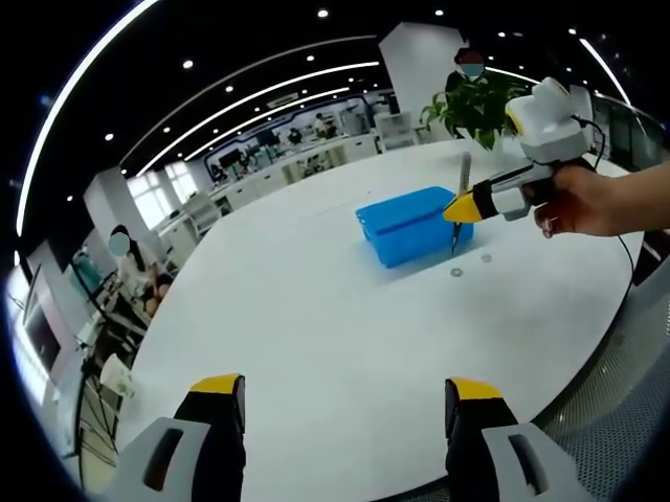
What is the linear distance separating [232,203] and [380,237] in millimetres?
2703

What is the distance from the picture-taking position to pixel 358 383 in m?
0.189

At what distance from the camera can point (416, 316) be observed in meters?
0.230

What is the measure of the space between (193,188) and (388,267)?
6127 mm

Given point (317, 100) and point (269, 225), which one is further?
point (317, 100)

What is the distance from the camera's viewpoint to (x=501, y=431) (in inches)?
1.90

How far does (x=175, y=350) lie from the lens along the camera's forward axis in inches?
11.57

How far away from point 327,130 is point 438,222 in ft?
17.489

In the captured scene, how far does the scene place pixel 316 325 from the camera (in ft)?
0.859

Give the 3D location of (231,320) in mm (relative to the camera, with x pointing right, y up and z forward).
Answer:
(-188, -77, 317)

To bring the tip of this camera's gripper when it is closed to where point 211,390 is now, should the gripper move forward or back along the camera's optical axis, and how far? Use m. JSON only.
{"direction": "back", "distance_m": 0.039}

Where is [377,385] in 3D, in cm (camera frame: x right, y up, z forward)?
(2.7, -10.3, 18.3)

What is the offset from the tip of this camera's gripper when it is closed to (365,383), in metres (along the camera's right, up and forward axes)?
(0.013, -0.044, 0.072)

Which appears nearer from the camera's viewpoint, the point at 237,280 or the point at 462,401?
the point at 462,401

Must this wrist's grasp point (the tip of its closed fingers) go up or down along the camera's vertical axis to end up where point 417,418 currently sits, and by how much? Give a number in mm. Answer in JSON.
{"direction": "down", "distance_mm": 61}

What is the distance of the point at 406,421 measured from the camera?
0.147 metres

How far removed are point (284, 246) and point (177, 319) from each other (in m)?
0.300

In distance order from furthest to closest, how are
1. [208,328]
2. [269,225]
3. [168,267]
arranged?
[168,267] → [269,225] → [208,328]

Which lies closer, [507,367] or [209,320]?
[507,367]

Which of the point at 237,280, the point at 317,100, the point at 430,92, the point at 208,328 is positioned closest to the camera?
the point at 208,328

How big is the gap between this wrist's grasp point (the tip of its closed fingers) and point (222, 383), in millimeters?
71

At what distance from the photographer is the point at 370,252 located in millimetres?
349

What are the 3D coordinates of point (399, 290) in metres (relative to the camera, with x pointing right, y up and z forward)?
(0.063, -0.021, 0.268)

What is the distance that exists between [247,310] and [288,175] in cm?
277.5

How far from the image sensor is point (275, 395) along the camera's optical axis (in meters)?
0.198

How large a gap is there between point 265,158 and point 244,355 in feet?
17.714

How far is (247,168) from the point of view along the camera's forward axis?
4490mm
